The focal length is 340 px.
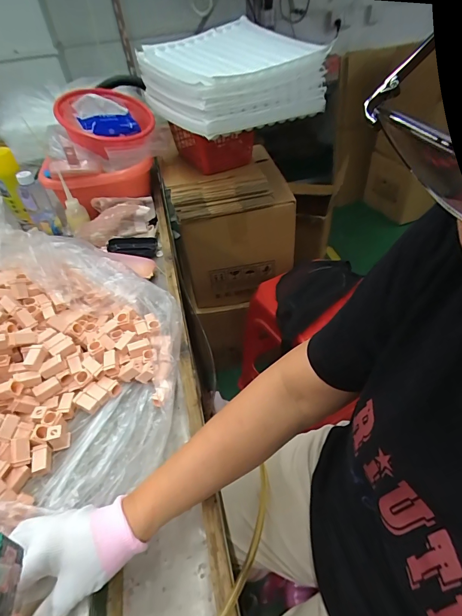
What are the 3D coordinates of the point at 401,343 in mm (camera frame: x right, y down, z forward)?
(131, 27, 264)

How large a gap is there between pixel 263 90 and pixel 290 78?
0.067 m

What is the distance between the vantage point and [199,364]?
3.893ft

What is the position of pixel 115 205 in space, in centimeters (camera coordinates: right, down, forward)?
(-27.6, -24.4, 81.9)

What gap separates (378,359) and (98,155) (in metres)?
0.784

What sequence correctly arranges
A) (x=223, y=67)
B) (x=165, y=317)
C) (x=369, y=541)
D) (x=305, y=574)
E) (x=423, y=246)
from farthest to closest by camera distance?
(x=223, y=67), (x=165, y=317), (x=305, y=574), (x=369, y=541), (x=423, y=246)

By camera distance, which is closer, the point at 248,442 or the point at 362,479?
the point at 362,479

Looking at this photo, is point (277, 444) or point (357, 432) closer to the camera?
point (357, 432)

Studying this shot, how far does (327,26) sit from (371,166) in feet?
2.820

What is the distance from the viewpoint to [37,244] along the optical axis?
0.646m

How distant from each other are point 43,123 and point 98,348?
102.2 centimetres

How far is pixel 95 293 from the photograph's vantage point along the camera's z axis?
0.627 m

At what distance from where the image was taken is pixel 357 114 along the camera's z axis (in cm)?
154.2

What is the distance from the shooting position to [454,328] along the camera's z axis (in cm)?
22.8

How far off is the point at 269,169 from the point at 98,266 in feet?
2.348

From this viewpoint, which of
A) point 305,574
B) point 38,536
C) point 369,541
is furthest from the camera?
point 305,574

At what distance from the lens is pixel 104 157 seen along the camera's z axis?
0.818 metres

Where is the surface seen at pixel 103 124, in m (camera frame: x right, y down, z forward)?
(-0.295, -0.425, 0.797)

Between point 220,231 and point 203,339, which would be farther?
point 203,339

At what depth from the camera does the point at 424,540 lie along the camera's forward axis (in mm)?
238

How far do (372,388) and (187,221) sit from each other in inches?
26.85

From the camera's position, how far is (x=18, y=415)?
1.613ft

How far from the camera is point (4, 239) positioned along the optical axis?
58.3 cm
